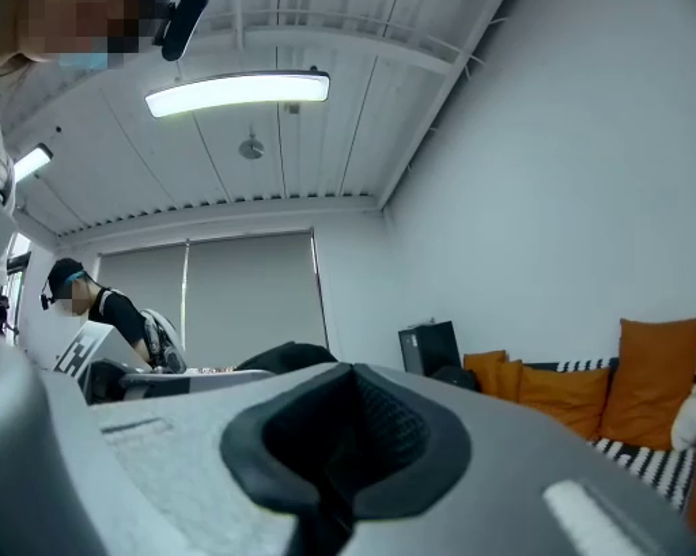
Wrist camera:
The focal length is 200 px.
Q: What is the distance between the camera and the spot at (238,192)?
A: 2.27m
Q: How much more remote from the camera is the spot at (356,207) than the spot at (188,128)?
A: 1.48m
Q: Depth to the spot at (241,325), please.
A: 2.26m
Q: So how far away from us is the spot at (212,339) in this picture?
A: 2.15m
Q: Tell me the distance from the viewpoint to the spot at (533,229).
A: 0.98m
